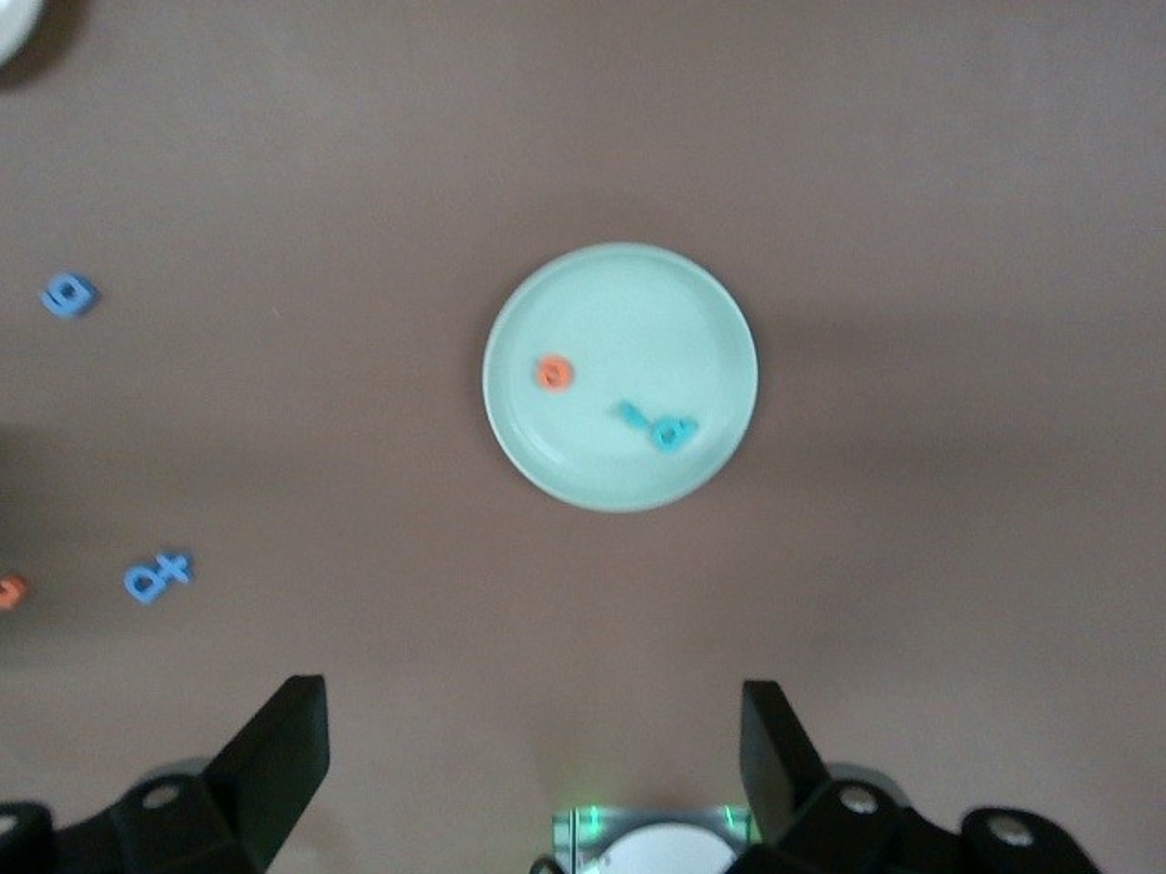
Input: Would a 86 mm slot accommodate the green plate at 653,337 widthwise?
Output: No.
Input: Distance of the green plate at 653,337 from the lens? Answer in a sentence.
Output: Seen from the camera, the green plate at 653,337 lies at a depth of 518 mm.
